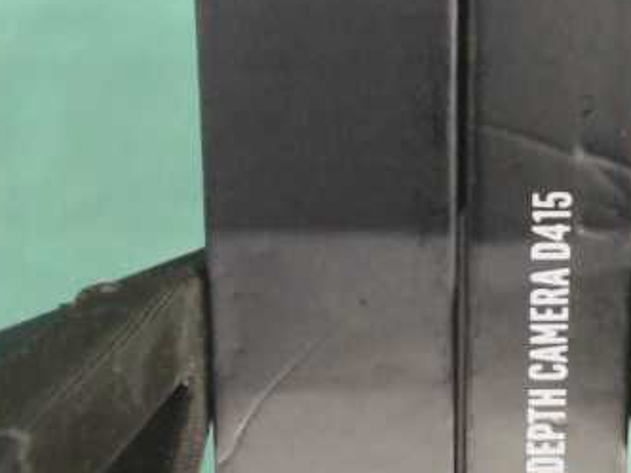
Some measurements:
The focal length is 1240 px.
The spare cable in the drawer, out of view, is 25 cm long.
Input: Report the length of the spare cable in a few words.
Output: 25 cm
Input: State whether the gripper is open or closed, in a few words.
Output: Can't tell from this view
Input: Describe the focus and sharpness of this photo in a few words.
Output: Slightly soft and grainy
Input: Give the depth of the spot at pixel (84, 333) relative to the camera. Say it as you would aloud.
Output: twelve centimetres
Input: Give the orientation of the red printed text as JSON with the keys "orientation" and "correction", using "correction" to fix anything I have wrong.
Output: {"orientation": "vertical, reading bottom to top", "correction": "the printed text is white, not red"}
